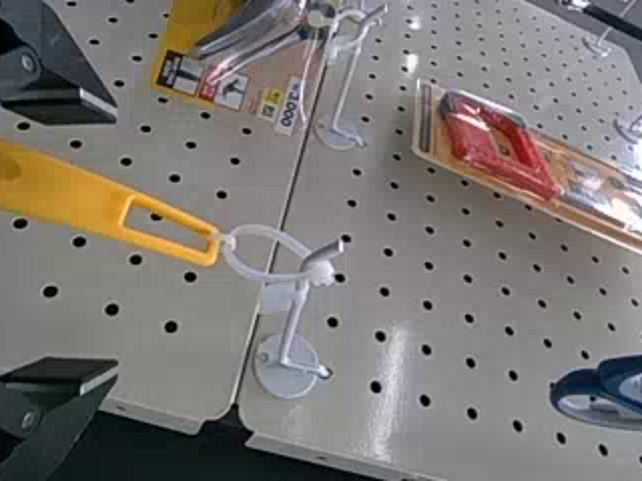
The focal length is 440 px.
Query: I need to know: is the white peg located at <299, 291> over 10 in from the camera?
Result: no
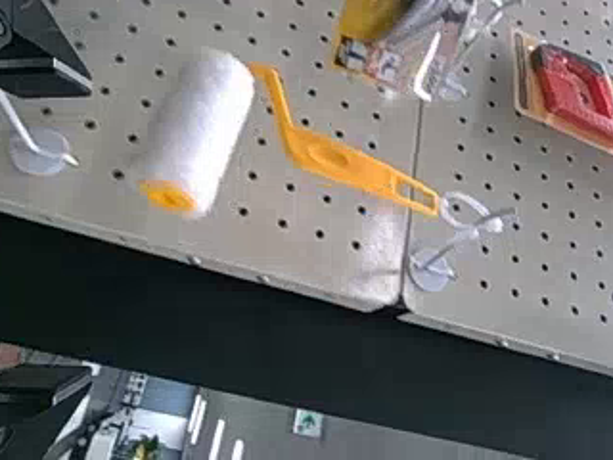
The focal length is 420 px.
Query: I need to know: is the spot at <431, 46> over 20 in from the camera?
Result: no
